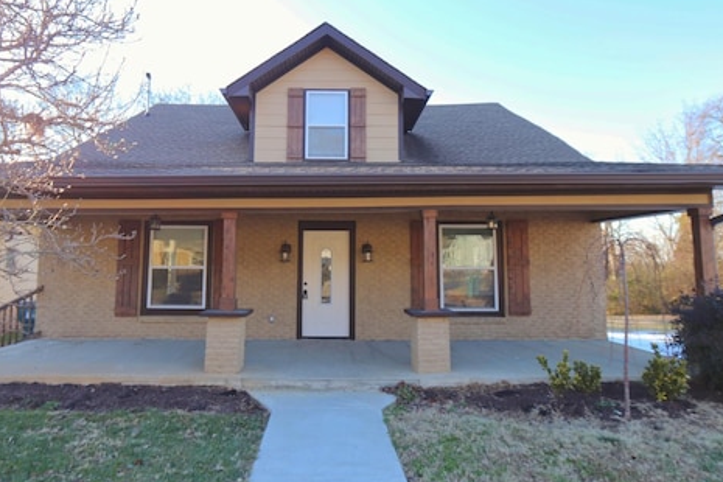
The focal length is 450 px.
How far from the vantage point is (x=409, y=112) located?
9.09 m

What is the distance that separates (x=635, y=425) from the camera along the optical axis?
4762 millimetres

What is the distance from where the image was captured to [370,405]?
5.24 meters

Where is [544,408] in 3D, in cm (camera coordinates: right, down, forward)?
(199, 182, 517)

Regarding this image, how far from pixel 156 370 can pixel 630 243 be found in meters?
6.01

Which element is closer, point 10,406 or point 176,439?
point 176,439

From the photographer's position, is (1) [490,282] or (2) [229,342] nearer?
(2) [229,342]

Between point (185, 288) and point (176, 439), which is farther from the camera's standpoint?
point (185, 288)

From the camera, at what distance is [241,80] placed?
815 cm

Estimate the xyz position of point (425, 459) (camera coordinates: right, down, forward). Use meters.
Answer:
(0.52, 1.81, 3.89)

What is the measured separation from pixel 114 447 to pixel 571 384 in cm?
496

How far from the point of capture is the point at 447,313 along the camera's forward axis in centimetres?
621

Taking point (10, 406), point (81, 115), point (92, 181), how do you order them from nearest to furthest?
1. point (81, 115)
2. point (10, 406)
3. point (92, 181)

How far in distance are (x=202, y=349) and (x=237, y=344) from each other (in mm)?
1886

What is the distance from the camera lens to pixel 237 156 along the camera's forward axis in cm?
846

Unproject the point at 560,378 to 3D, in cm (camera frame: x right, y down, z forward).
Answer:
(233, 161, 556)

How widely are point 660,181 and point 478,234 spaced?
3.19 metres

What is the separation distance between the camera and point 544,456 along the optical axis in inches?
157

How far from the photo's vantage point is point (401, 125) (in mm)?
8543

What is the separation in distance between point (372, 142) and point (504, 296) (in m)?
3.86

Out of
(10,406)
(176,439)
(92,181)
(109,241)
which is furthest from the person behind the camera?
(109,241)

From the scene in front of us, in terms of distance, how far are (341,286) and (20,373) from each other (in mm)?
5073

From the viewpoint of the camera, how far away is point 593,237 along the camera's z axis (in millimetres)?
9158
